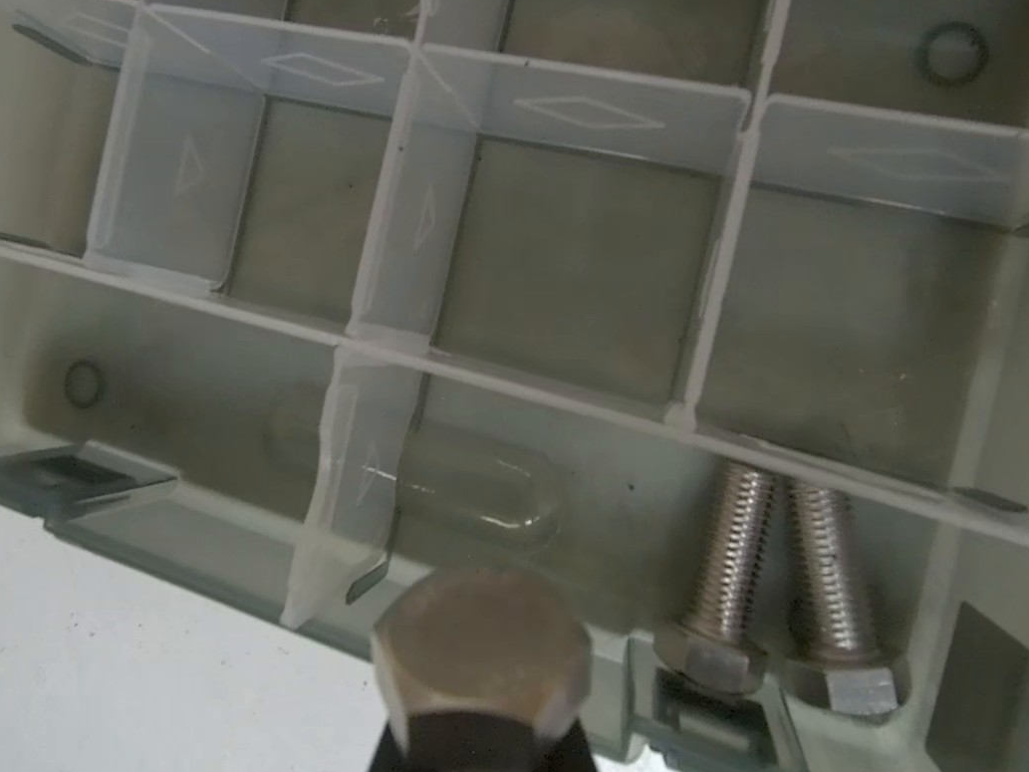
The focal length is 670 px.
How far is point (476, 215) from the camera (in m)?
0.196
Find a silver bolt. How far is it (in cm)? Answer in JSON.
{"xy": [702, 644], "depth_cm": 15.7}
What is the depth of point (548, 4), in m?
0.194
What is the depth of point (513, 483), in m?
0.192
